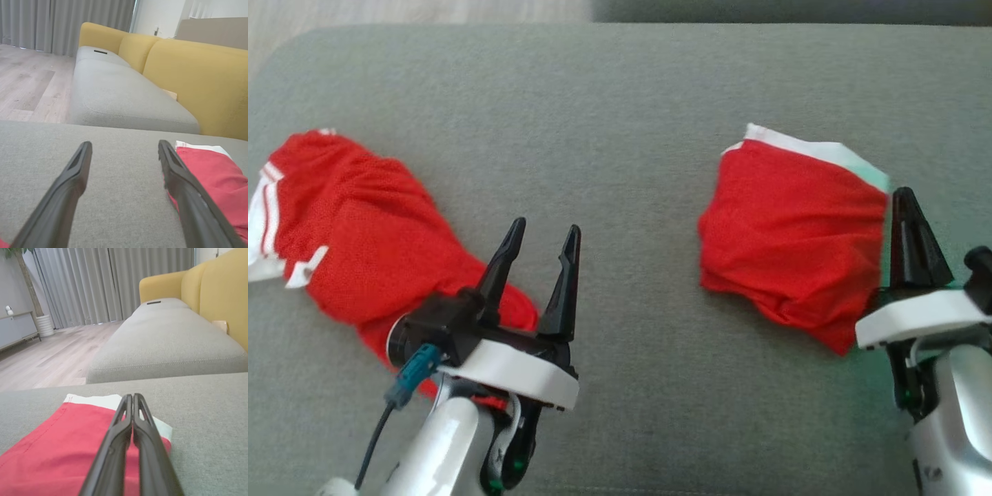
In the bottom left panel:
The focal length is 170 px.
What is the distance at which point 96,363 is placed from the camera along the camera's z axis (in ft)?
2.008

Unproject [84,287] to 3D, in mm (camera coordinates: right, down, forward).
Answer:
(-802, -1701, 3602)

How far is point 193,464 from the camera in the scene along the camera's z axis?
163 millimetres

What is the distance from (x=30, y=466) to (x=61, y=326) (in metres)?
4.275

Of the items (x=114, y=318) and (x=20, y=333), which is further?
(x=114, y=318)

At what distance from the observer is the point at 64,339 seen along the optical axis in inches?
111.99

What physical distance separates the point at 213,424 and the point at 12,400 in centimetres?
40.6

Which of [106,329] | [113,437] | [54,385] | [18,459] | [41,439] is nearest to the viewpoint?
[113,437]

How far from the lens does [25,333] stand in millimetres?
2687

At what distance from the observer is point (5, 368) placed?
6.348 ft

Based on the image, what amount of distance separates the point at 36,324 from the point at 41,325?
0.272 meters

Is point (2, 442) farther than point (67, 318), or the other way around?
point (67, 318)

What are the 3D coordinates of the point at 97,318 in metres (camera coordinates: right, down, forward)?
(-0.569, -1.152, 3.826)

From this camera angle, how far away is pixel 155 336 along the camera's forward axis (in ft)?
2.244

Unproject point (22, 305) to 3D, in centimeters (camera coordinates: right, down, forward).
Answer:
(-181.1, -119.8, 318.1)

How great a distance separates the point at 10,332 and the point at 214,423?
2.836 metres

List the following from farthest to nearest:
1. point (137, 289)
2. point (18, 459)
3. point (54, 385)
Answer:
1. point (137, 289)
2. point (54, 385)
3. point (18, 459)

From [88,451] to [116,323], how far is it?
3476mm

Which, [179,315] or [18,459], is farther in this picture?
[179,315]

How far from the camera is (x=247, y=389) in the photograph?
27.2cm

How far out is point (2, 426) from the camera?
286 millimetres

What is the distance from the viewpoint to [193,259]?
308.8 centimetres

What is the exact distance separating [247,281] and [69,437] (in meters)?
0.748
